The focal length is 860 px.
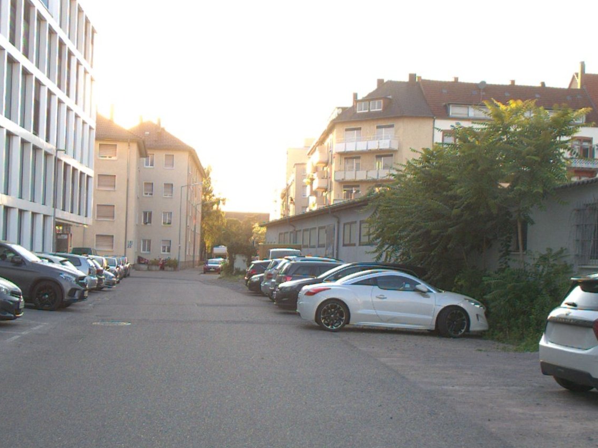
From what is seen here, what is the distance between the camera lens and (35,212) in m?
46.8

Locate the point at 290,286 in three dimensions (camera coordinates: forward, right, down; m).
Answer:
(23.86, -0.24, 1.66)

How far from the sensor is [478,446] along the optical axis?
7.05 metres

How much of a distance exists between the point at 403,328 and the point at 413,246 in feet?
16.5

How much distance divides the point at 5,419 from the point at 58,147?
153ft

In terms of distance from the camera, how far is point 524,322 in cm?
1870

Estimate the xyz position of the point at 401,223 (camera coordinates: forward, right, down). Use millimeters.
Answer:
(25153, 2972, -9)

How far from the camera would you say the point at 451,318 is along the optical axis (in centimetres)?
1881

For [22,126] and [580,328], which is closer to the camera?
[580,328]

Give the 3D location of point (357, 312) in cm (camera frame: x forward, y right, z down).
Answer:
(1869, 126, 183)

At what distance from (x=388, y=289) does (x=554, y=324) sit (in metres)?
8.39

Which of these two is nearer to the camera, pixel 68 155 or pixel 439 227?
pixel 439 227

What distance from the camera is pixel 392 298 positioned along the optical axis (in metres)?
18.7

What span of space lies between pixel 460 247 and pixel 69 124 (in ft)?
119

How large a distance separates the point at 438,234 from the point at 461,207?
4.46 ft

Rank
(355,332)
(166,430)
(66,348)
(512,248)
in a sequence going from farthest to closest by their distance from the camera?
(512,248)
(355,332)
(66,348)
(166,430)

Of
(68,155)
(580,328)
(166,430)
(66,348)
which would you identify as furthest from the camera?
(68,155)

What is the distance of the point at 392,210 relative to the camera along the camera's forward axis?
90.9 ft

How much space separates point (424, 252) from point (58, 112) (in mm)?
34211

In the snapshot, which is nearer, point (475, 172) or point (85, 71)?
point (475, 172)

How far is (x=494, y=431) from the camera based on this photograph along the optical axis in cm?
764

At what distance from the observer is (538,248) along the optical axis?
2040 cm

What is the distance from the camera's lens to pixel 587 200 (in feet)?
60.1
